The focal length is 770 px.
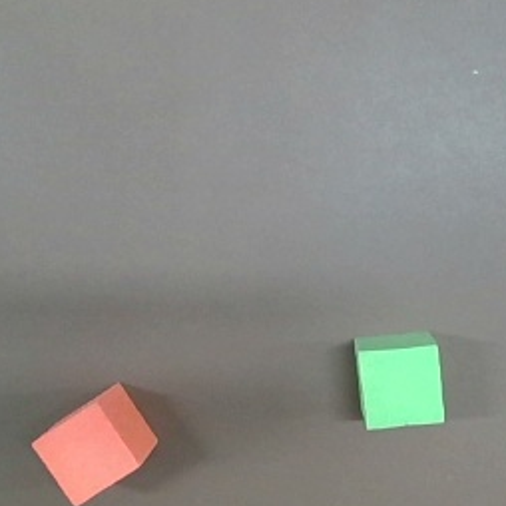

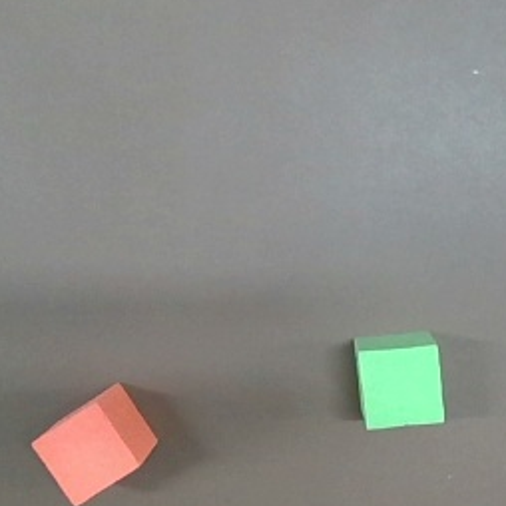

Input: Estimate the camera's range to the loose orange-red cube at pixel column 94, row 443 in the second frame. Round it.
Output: 23 in
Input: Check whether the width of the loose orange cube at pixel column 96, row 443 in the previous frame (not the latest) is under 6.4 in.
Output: Yes
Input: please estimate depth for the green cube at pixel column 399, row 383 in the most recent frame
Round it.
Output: 22 in
